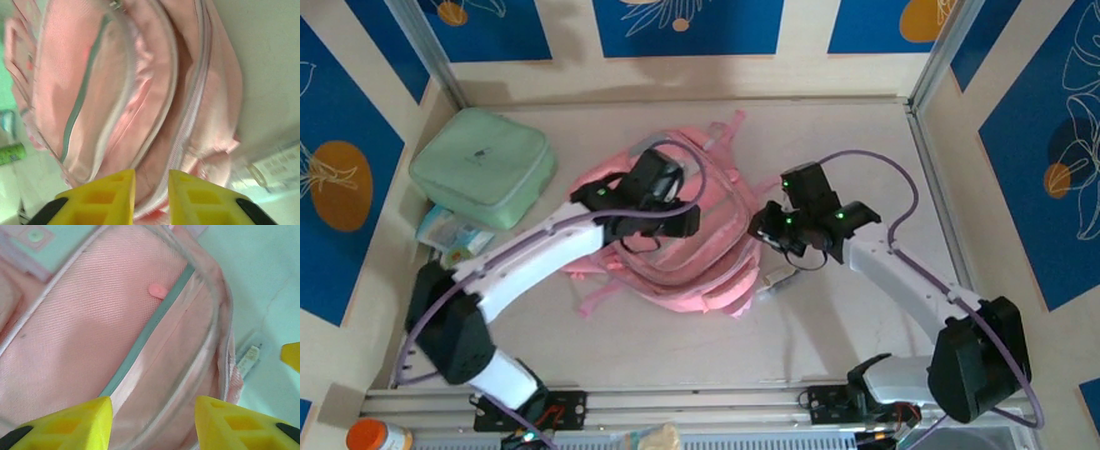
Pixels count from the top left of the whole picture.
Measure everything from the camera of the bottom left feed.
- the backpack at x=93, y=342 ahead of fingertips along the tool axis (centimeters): 8.8
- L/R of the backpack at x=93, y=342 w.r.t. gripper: left
